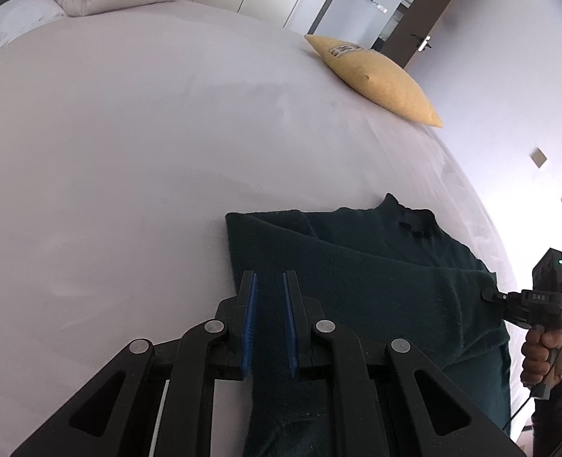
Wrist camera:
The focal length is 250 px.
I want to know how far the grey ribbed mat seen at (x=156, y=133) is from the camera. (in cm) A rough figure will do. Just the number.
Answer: not found
Tell me how far into the scene the surface at (x=237, y=320) sits, measured from the camera. (in cm) A rough figure will do. Just the number.
Answer: 8
How much more distant from the viewpoint is the dark green knitted sweater seen at (x=376, y=269) than the surface at (x=247, y=301) (cm)? A rough figure will do. Just the number.
Answer: 10
